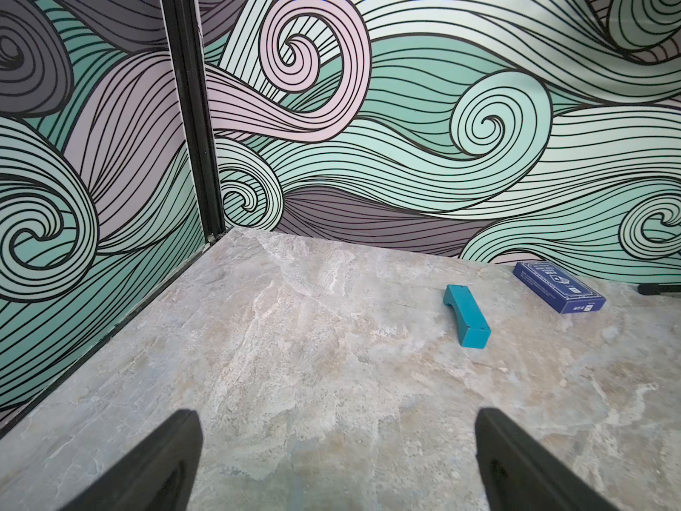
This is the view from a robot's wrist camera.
Find which of the teal block seen at (466,317) and the spot at (460,121) lies farther from the camera.
=> Comparing the spot at (460,121) and the teal block seen at (466,317), the more distant object is the spot at (460,121).
Find which of the spot at (166,258) and the spot at (97,186) lies farther from the camera.
=> Comparing the spot at (97,186) and the spot at (166,258), the more distant object is the spot at (166,258).
Find which of the spot at (297,403) and the spot at (236,91) lies farther from the camera.
=> Comparing the spot at (236,91) and the spot at (297,403), the more distant object is the spot at (236,91).
Find which of the spot at (541,337) and the spot at (457,89) lies farther from the camera.
=> Comparing the spot at (457,89) and the spot at (541,337), the more distant object is the spot at (457,89).
How far from the spot at (457,89) is the teal block seen at (466,317)?
=> From the teal block seen at (466,317) to the spot at (457,89) it is 30 cm.
